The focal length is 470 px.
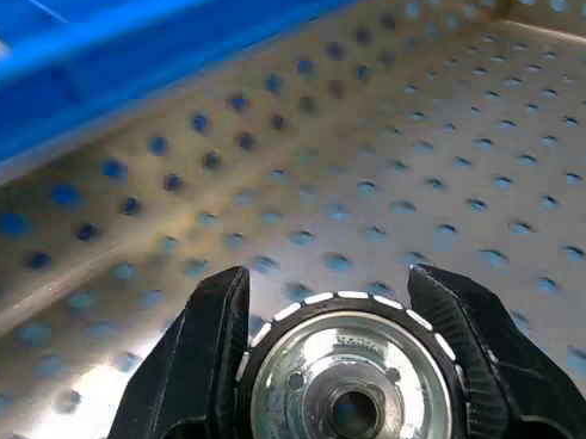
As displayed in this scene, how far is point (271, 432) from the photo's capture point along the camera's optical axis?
72 millimetres

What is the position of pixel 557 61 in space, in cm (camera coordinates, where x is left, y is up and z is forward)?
(-11.7, 7.0, 21.2)

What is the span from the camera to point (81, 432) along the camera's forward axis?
0.108m

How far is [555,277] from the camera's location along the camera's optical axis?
0.434ft

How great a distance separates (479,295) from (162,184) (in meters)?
0.104

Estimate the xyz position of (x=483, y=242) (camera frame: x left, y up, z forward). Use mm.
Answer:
(-57, -7, 142)

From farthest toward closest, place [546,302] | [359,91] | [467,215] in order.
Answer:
1. [359,91]
2. [467,215]
3. [546,302]

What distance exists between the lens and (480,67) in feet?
0.700

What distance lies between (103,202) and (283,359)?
87mm

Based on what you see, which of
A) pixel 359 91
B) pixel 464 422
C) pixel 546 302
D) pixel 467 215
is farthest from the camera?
pixel 359 91

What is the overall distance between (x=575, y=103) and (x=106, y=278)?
18.7cm

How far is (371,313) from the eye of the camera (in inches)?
3.10

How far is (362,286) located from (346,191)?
40 millimetres

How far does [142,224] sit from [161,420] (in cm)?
10.1

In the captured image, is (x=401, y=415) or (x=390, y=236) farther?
(x=390, y=236)

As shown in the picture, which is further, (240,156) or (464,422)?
(240,156)

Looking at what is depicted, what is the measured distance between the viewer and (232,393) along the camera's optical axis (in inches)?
2.80

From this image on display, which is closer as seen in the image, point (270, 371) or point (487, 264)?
point (270, 371)

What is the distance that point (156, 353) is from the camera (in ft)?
0.223

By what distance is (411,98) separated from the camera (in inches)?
7.83

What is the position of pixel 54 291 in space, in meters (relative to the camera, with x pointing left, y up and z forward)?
(0.070, -0.021, 0.134)

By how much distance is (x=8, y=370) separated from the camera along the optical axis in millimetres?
118
